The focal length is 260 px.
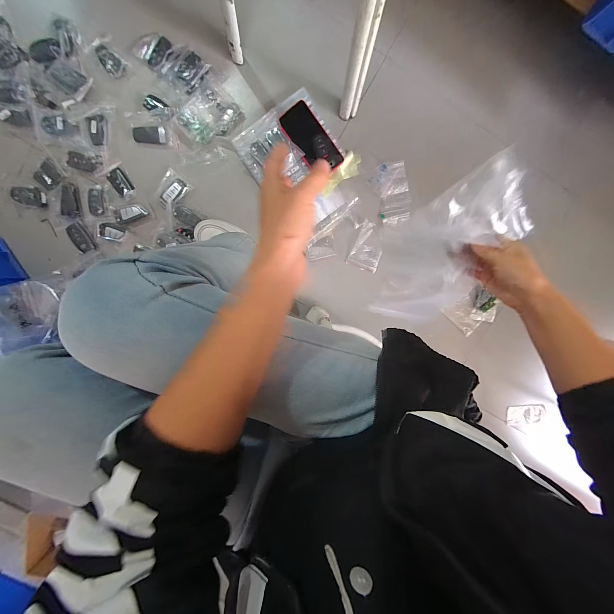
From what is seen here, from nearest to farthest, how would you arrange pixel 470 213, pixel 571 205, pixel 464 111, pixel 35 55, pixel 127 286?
pixel 127 286 < pixel 470 213 < pixel 35 55 < pixel 464 111 < pixel 571 205

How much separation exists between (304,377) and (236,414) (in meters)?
0.086

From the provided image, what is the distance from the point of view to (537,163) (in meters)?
0.752

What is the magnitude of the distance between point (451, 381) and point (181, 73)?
2.595 ft

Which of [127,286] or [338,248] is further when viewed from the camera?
[338,248]

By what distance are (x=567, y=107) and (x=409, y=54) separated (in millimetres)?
421

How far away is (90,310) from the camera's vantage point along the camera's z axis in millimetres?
194

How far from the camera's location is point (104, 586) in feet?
0.445

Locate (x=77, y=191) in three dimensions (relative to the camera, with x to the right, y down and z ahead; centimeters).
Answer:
(-53.0, -26.8, 60.6)

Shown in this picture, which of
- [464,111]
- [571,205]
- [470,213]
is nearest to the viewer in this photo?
[470,213]

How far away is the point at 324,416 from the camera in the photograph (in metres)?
0.280

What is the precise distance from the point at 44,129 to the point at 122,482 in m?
0.798

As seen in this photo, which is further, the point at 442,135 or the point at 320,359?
the point at 442,135

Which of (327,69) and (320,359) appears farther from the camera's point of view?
(327,69)

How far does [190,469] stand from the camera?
174mm

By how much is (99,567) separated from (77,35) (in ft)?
2.951

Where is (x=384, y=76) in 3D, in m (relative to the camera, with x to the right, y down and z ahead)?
(0.204, -0.607, 0.689)

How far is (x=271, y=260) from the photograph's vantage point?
0.190 m

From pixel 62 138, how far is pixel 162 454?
0.765m

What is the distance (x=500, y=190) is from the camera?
0.350 metres

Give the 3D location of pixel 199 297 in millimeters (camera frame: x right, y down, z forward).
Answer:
(-96, -9, 233)

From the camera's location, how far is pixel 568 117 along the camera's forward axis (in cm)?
67.4

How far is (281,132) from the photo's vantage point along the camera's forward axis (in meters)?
0.574
